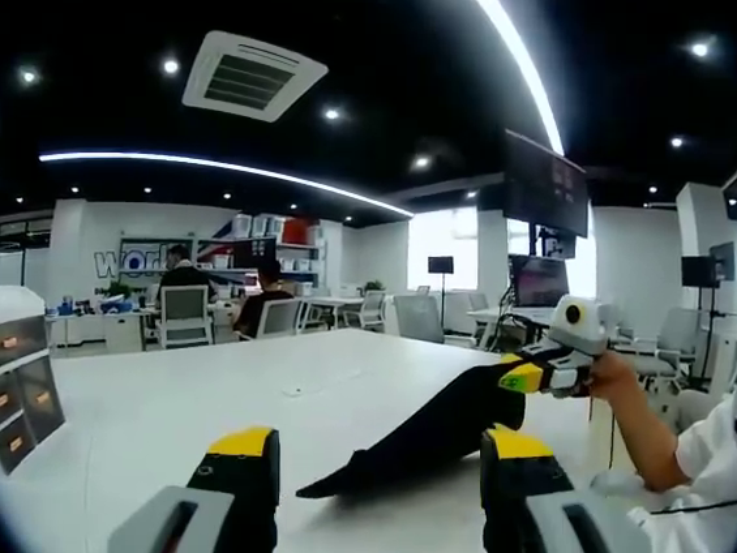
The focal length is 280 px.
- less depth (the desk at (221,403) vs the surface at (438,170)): desk at (221,403)
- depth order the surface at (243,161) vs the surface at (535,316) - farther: surface at (243,161)
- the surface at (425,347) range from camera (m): 1.03
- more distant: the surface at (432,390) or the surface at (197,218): surface at (197,218)
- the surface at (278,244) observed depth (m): 5.29
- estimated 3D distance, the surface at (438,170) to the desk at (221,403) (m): 4.27
